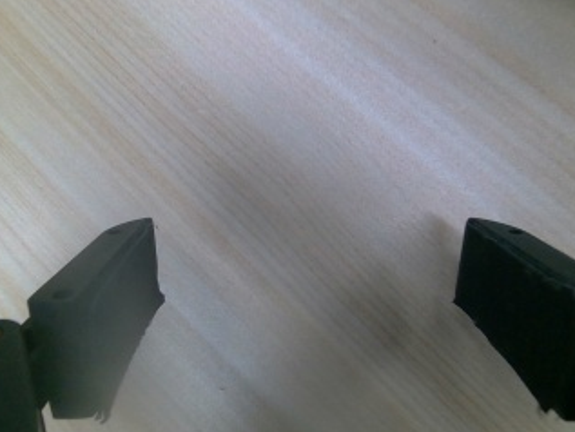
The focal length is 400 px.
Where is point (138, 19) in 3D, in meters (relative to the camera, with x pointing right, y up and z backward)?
(-0.046, 0.061, -0.120)

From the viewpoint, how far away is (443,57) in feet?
0.367

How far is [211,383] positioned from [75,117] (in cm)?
9.7

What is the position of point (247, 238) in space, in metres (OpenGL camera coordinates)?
(-0.012, -0.007, -0.121)

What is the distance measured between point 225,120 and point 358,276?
62mm

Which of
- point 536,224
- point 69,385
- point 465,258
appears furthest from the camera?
point 536,224

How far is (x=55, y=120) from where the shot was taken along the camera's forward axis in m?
0.126

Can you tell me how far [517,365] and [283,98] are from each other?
88mm

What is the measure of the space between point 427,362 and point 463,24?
97 millimetres

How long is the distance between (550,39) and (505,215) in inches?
1.92

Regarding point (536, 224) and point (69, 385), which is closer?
point (69, 385)

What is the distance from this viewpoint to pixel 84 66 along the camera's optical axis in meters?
0.123

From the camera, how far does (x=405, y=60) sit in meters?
0.113

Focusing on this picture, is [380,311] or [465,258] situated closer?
[465,258]

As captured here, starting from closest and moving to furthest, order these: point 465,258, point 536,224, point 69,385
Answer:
point 69,385 → point 465,258 → point 536,224

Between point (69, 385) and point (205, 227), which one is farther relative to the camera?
point (205, 227)

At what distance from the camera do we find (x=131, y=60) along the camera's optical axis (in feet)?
0.399

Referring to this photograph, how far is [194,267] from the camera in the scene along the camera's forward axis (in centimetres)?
12.4

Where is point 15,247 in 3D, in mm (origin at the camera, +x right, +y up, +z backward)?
(-93, -11, -130)

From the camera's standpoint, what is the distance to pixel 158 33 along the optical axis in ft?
0.394

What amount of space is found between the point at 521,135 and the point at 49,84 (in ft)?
0.474

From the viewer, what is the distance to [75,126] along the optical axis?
0.410ft

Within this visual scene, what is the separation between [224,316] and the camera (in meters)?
0.124
